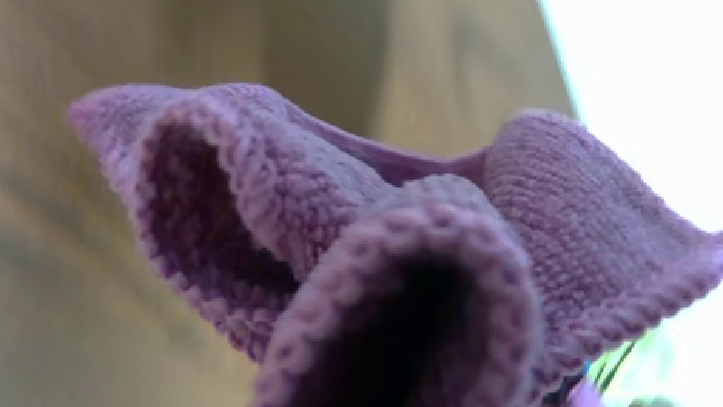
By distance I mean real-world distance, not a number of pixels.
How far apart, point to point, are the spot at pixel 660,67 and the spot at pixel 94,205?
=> 433 millimeters
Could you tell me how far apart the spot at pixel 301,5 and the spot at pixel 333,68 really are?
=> 35 millimeters
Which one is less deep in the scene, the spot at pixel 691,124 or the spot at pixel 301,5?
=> the spot at pixel 301,5
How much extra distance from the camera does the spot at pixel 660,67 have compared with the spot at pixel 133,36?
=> 210 millimeters
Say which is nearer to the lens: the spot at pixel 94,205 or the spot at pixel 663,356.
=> the spot at pixel 94,205
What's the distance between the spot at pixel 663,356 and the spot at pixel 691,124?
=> 316 millimeters
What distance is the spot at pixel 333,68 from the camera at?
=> 270 millimeters
